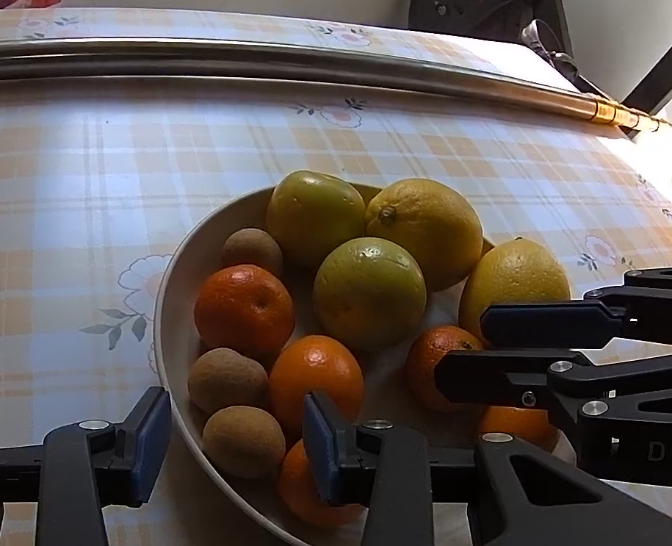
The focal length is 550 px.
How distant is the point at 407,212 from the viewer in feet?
0.783

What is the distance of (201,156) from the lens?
1.012 ft

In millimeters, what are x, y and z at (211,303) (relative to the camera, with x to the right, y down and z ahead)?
(-46, 11, 200)

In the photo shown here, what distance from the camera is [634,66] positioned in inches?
44.89

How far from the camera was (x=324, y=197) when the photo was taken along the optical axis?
0.790 feet

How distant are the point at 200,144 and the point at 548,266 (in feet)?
0.680

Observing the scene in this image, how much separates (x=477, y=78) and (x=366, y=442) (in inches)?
16.73

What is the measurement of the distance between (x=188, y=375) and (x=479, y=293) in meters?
0.129

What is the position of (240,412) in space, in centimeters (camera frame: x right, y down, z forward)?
(-3.0, 4.6, 17.4)

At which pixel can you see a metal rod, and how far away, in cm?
(97, 64), 32.2 cm

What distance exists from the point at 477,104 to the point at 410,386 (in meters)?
0.333

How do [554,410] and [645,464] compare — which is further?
[554,410]

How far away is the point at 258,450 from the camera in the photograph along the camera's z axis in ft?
0.553

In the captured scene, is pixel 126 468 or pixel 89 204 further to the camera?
pixel 89 204

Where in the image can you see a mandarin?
(302, 490)

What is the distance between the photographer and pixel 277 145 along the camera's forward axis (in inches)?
13.32

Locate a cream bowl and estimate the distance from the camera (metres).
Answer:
(170, 303), 0.201 metres

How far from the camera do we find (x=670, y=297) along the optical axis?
0.179 metres

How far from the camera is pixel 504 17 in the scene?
115.7 centimetres
